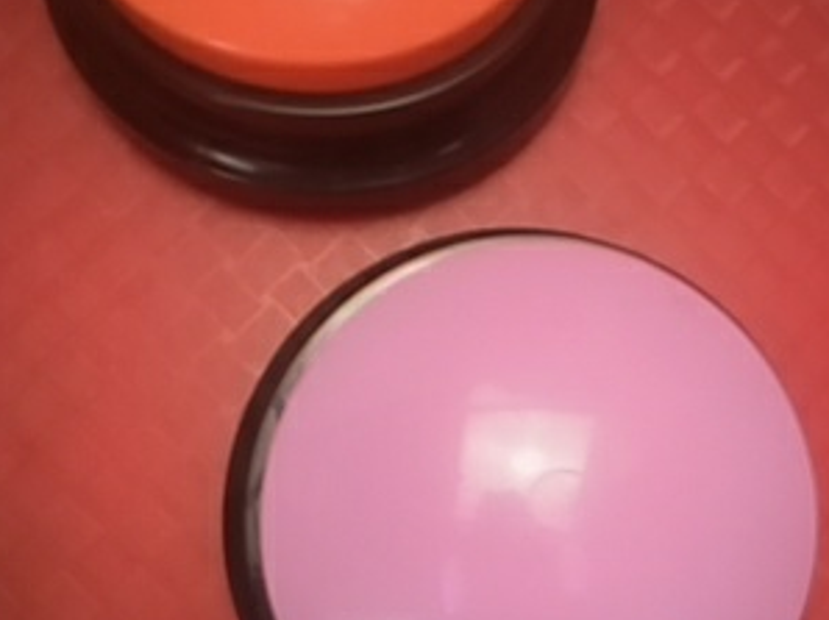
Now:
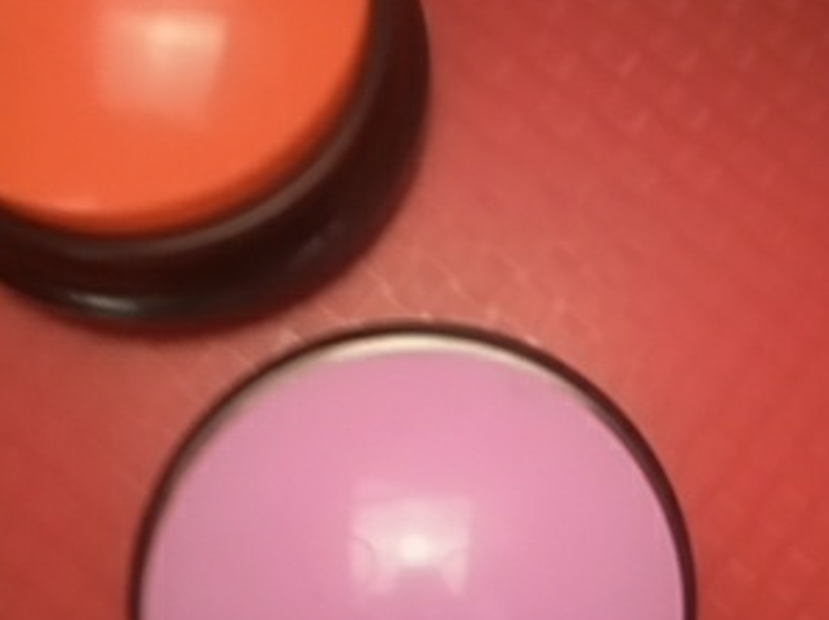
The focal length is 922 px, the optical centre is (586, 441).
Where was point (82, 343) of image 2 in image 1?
[207, 211]
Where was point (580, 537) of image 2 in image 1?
[718, 466]
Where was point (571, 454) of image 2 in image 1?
[718, 380]
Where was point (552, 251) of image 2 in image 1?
[692, 189]
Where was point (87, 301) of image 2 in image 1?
[221, 160]
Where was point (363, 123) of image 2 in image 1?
[536, 21]
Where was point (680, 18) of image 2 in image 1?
out of view
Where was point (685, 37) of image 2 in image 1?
out of view
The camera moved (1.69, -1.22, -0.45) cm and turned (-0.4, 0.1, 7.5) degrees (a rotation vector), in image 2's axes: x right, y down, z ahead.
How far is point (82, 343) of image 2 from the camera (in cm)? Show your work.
In image 1: (207, 211)
Lens distortion: too large to triangulate
Depth by eye ≈ 13.6 cm
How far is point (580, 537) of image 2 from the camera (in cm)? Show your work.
In image 1: (718, 466)
Lens distortion: small
With the camera's turn undone = (718, 466) rotated by (0.4, -0.1, -7.5) degrees = (718, 442)
Parallax in x = 718 - 580 = 138 px
Pixels from centre = 718 - 586 = 132 px
Depth = (focal length × move right - pixels from centre × move ahead) / parallax = (922 × 1.69 - 132 × (-0.45)) / 138 = (1558.18 - (-59.4)) / 138 = 1617.58 / 138 = 11.7 cm
